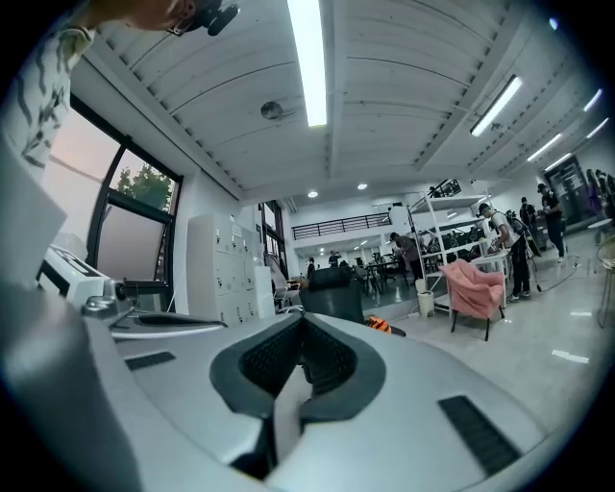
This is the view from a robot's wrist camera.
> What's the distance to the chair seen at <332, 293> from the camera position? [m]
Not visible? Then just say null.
1.18 m.
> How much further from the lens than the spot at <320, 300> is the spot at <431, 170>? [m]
1.27 m.
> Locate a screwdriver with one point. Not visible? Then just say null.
null
